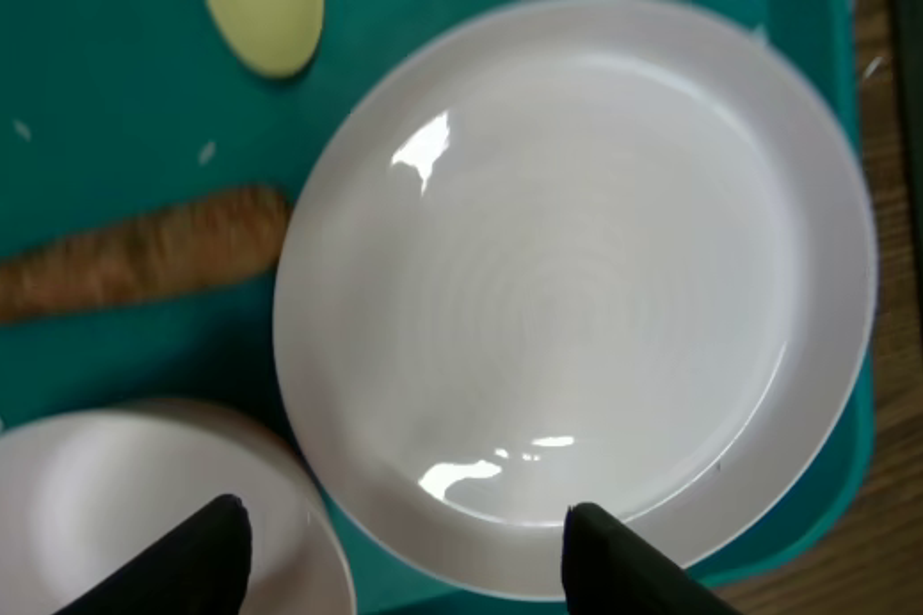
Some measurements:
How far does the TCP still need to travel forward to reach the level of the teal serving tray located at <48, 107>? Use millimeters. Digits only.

108

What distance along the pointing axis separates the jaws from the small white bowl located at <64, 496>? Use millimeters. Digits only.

57

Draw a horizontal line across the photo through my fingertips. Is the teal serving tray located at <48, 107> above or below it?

above

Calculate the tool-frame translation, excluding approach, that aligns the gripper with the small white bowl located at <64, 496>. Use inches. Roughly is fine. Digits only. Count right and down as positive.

[-4, +2]

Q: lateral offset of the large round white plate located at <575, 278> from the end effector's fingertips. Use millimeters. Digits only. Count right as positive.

+55

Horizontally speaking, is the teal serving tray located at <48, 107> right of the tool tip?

nope

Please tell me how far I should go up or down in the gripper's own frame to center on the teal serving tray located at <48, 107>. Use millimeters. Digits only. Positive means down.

-55

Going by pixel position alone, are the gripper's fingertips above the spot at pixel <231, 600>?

yep

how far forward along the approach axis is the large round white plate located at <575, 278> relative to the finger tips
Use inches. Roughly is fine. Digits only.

4

